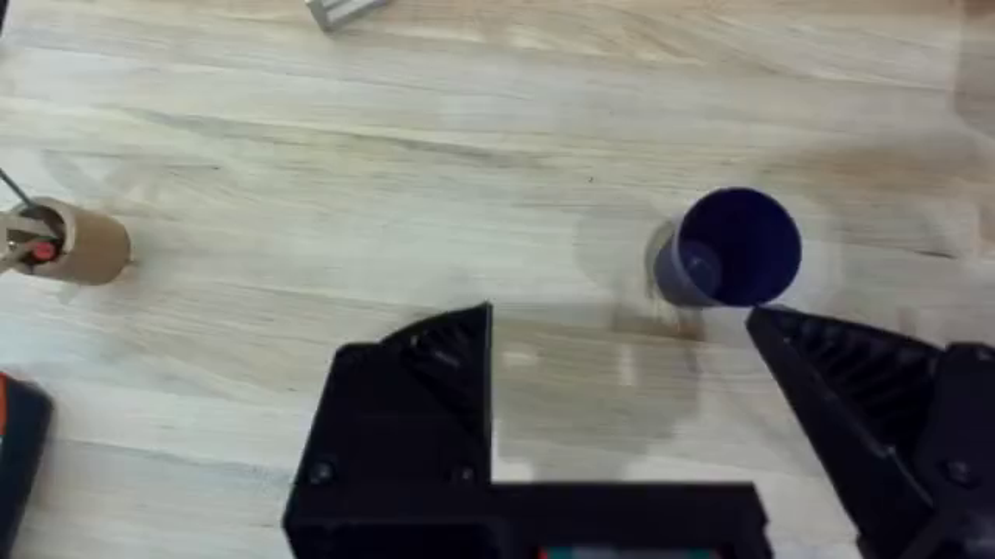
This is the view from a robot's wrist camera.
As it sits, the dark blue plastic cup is 10.0 cm tall.
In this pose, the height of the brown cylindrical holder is 6.0 cm.
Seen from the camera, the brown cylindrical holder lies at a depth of 43.0 cm.
